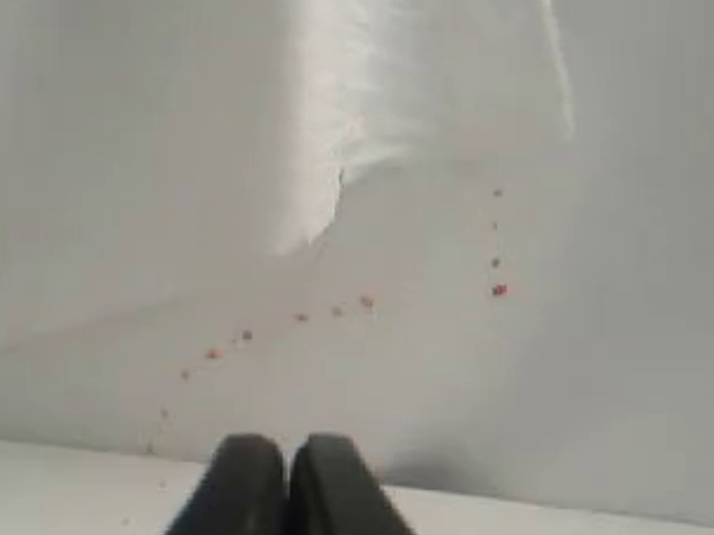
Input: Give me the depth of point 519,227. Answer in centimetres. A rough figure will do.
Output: 67 centimetres
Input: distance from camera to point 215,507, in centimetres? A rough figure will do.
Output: 10 centimetres
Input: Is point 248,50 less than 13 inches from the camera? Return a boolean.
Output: false
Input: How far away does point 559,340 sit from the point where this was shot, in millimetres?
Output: 690 millimetres
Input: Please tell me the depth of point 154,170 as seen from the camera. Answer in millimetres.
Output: 683 millimetres
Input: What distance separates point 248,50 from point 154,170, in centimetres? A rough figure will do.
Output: 10 centimetres
